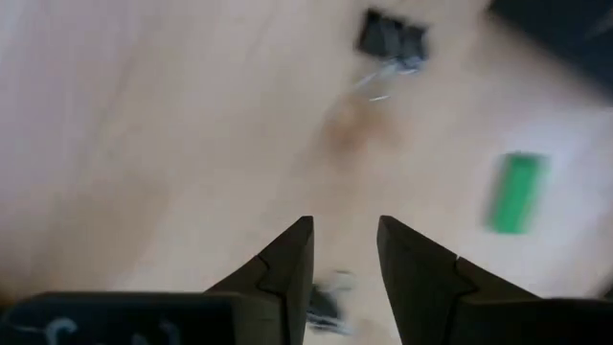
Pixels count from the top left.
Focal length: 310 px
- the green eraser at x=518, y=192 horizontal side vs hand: right
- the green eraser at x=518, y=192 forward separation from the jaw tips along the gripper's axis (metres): 0.08
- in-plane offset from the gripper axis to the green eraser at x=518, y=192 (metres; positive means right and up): (0.12, -0.02)
